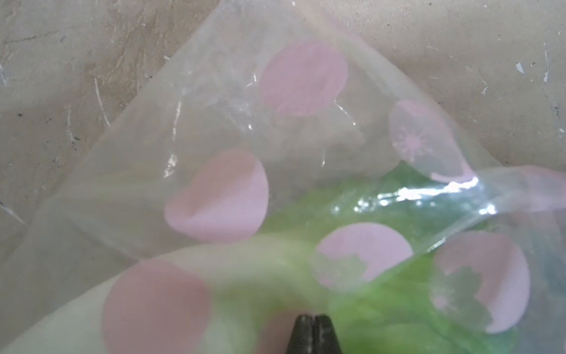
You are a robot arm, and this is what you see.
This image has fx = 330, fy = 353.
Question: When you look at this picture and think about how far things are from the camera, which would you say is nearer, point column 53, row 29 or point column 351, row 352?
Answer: point column 351, row 352

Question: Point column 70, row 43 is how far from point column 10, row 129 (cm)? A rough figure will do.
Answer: 4

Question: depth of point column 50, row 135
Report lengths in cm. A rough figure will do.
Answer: 16

